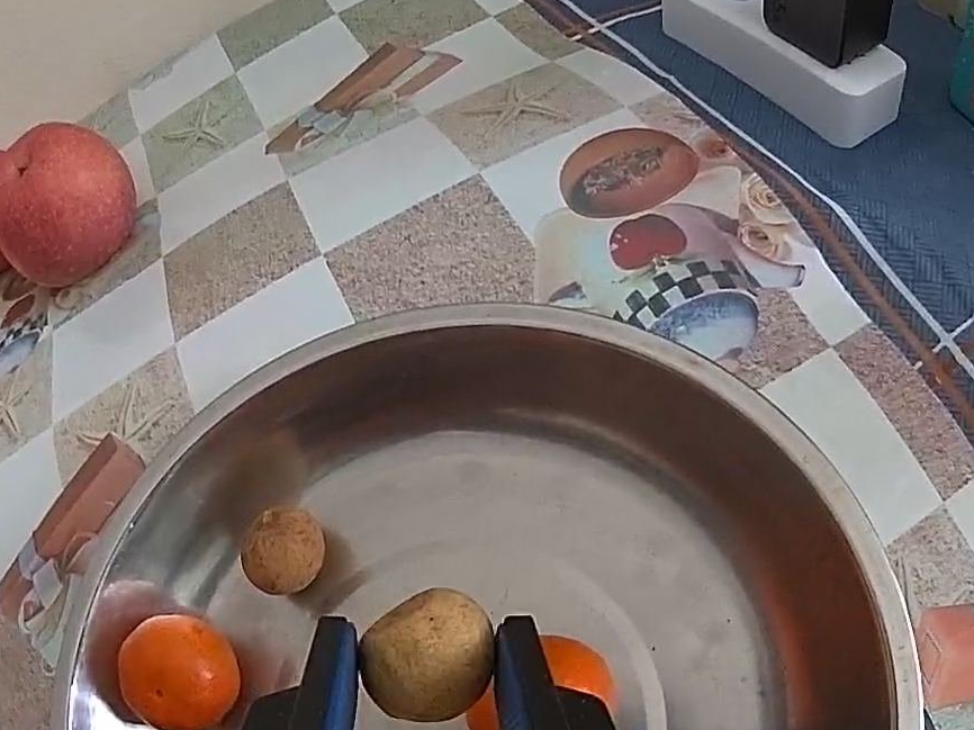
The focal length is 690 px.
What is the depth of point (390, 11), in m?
0.315
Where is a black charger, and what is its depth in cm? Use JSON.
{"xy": [815, 15], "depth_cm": 18.4}
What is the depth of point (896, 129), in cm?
21.1
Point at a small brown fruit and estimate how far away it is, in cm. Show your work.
Pixel: (283, 549)
Opposite edges: (283, 505), (283, 595)
Size in pixels = 595 − 505 = 90 px
True size ≈ 2.6 cm
Depth = focal length × true size / size in pixels = 690 × 2.6 / 90 = 19.9 cm
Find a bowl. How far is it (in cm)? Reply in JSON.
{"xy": [759, 476], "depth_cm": 15.7}
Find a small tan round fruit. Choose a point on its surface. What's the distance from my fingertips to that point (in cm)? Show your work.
Where the fingertips would meet: pixel (423, 650), depth ≈ 12.9 cm
Small tan round fruit: pixel (427, 667), depth ≈ 11.3 cm
Ahead = object depth − fingertip depth = 11.3 − 12.9 = -1.6 cm
Right of the fingertips ≈ 0.1 cm
Down from the fingertips ≈ -0.2 cm
Distance = √(ahead² + right² + down²) = √((-1.6)² + 0.1² + (-0.2)²) = 1.6 cm
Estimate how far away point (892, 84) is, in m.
0.195
